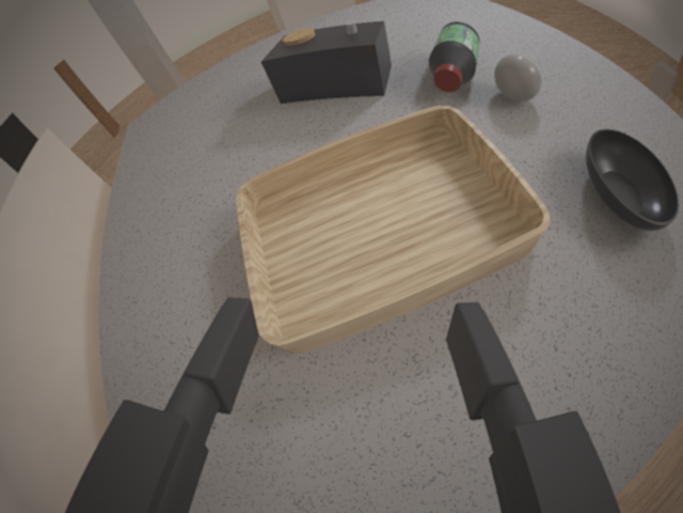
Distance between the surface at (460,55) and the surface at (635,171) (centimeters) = 22.5
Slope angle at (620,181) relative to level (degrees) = 0
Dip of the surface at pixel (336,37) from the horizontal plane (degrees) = 0
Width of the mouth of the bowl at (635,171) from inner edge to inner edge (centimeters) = 10.6
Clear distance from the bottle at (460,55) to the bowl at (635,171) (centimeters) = 14.3
